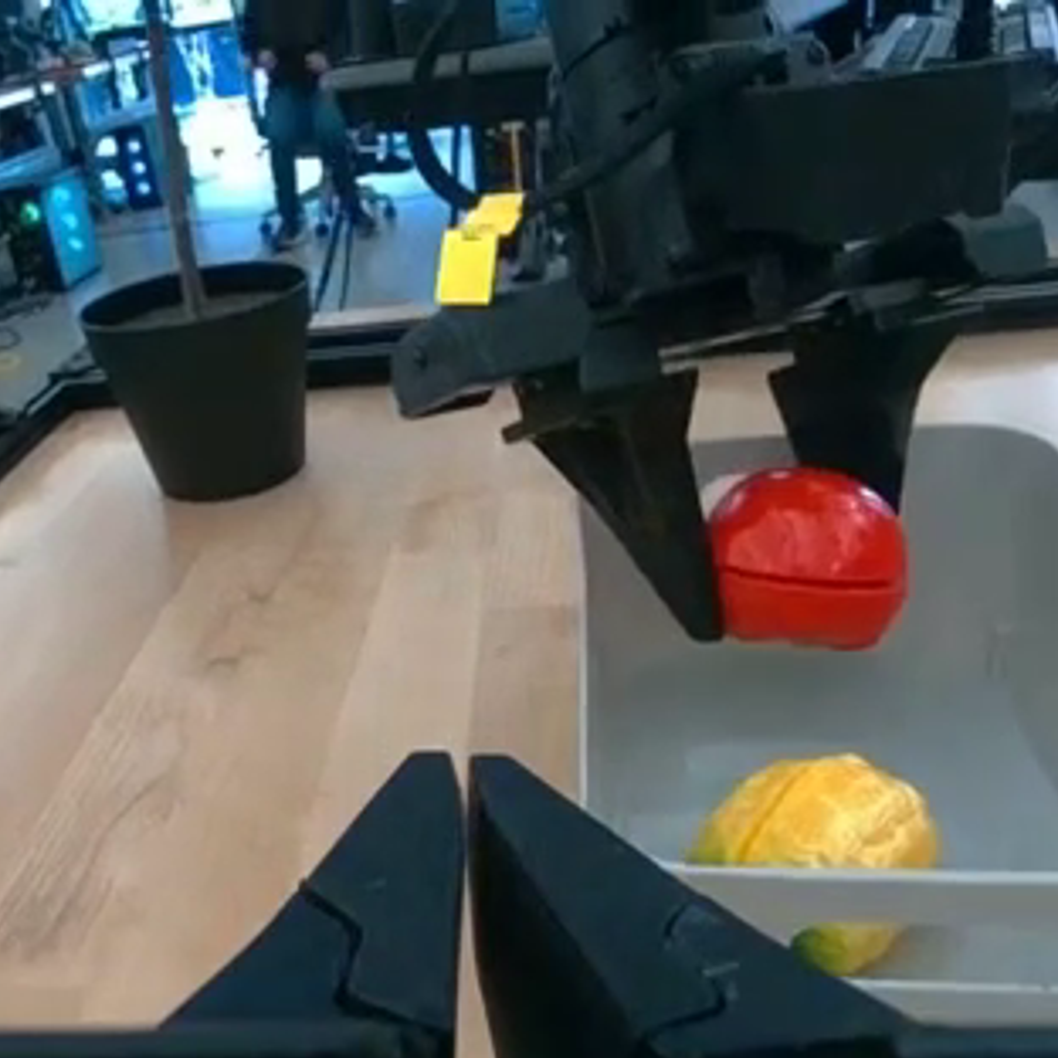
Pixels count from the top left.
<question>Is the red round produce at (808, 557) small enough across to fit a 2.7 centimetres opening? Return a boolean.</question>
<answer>false</answer>
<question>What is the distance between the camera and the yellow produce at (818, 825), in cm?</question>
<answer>25.2</answer>
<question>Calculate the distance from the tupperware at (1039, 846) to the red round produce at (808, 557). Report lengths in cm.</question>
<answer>9.6</answer>
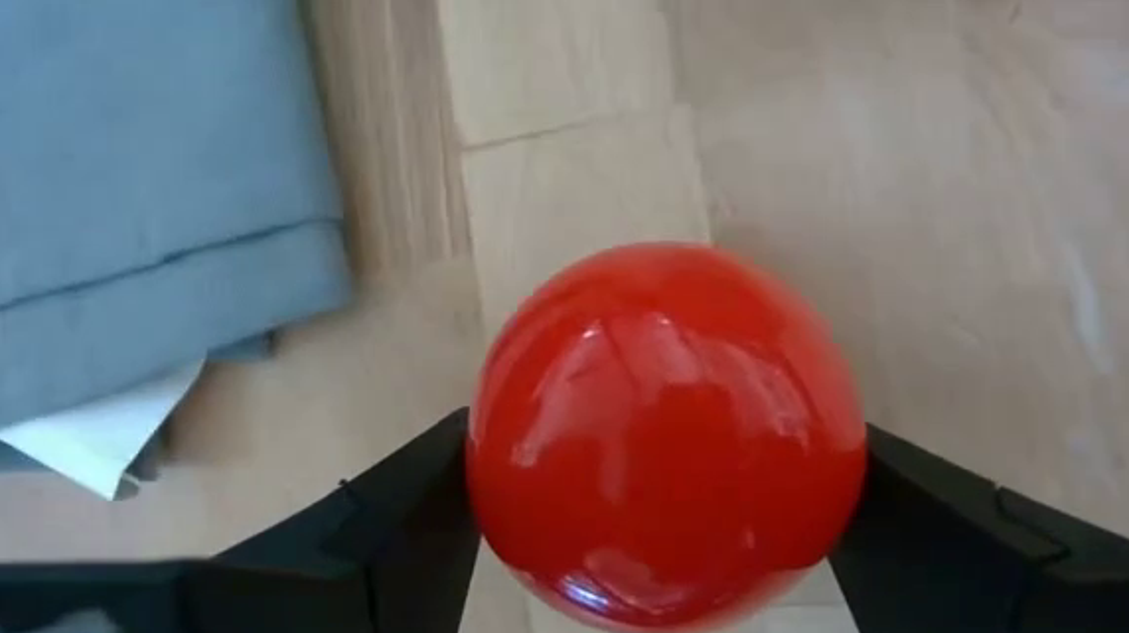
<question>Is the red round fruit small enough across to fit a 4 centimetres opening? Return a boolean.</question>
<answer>false</answer>
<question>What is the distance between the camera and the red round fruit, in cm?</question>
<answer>7.5</answer>
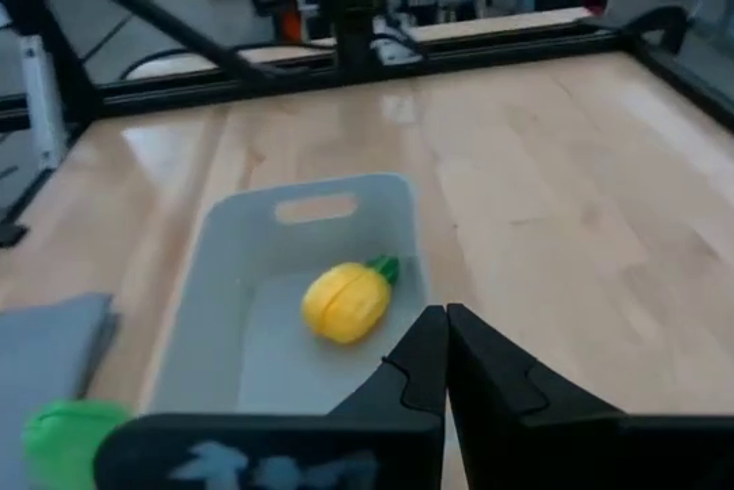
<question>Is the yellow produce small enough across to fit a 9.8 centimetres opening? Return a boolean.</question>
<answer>true</answer>
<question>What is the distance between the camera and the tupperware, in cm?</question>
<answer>30.5</answer>
